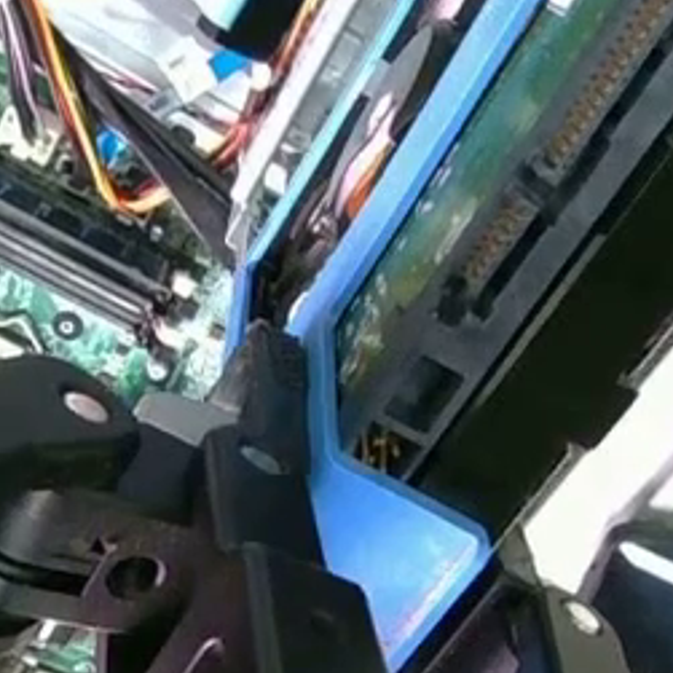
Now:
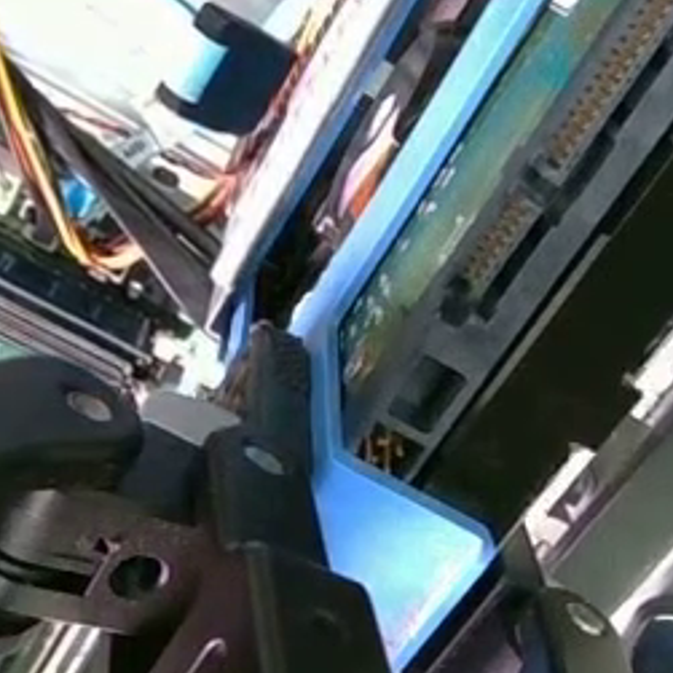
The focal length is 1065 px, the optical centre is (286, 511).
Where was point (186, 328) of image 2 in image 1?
[201, 269]
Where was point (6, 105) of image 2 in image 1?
[52, 66]
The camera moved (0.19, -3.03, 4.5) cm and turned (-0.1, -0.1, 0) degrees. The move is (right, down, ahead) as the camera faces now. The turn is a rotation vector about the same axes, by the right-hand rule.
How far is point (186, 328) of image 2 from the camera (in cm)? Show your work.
Same point in image 1: (201, 269)
Lens distortion: small
With the camera's turn undone = (201, 269) rotated by (0.1, 0.1, 0) degrees = (203, 267)
Disparity in y = 267 − 328 = -61 px
Pixels from centre = 267 − 511 = -244 px
Depth = (focal length × move down − pixels from centre × move ahead) ÷ disparity = (1065 × (-3.03) − (-244) × 4.5) ÷ (-61) = (-3226.95 − (-1098)) ÷ (-61) = -2128.95 ÷ (-61) = 34.9 cm
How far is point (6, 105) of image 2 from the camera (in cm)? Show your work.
Same point in image 1: (52, 66)
Lens distortion: small
With the camera's turn undone = (52, 66) rotated by (0.1, 0.1, 0) degrees = (54, 64)
Disparity in x = 54 − 6 = 48 px
Pixels from centre = 54 − 286 = -232 px
Depth = (focal length × move right − pixels from centre × move ahead) ÷ disparity = (1065 × 0.19 − (-232) × 4.5) ÷ 48 = (202.35 − (-1044)) ÷ 48 = 1246.35 ÷ 48 = 26.0 cm
